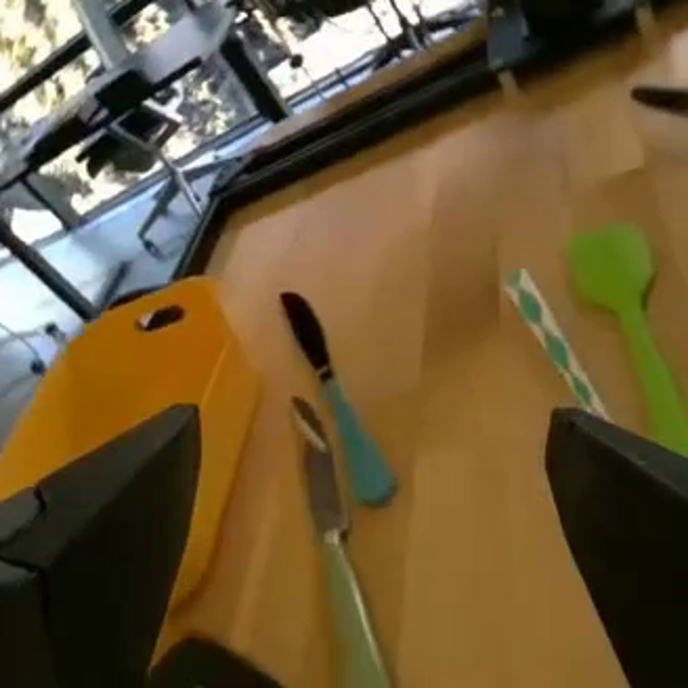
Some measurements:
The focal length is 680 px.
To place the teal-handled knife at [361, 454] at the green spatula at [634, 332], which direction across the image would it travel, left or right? right
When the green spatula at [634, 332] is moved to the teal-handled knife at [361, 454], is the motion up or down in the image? down
